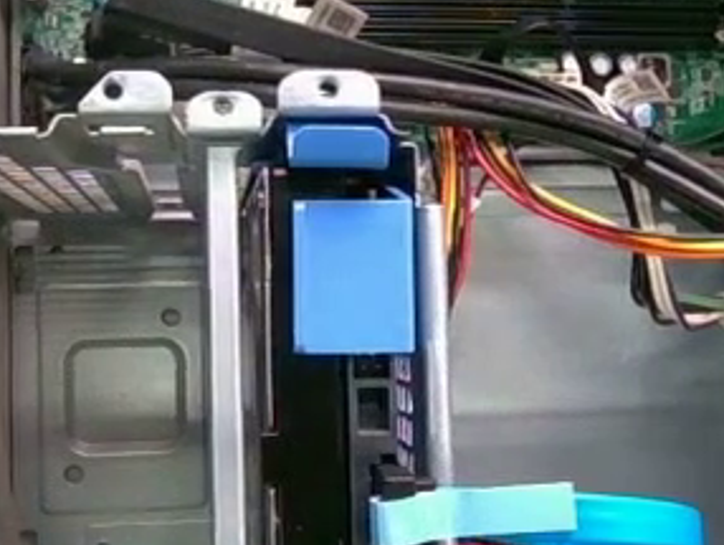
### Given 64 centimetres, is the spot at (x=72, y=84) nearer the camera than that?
yes

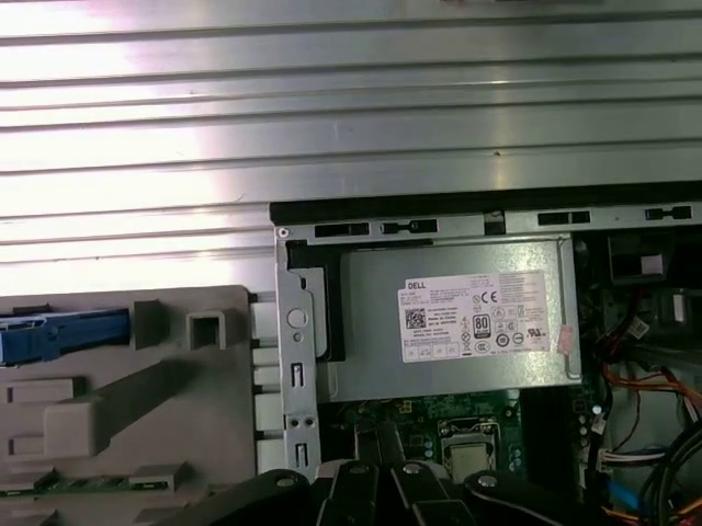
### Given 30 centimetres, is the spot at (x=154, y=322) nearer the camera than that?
no

